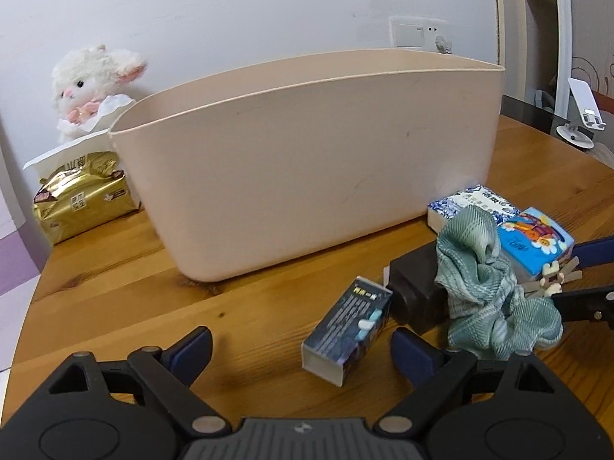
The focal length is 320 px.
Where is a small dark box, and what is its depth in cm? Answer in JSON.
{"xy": [345, 331], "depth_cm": 14.4}
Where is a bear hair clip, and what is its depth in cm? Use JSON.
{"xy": [554, 280], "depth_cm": 15.4}
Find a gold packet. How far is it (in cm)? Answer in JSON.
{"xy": [80, 199], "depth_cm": 29.5}
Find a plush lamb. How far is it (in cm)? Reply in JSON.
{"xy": [88, 84], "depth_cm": 31.9}
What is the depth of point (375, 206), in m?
0.207
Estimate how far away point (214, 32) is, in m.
0.433
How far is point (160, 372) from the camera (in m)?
0.080
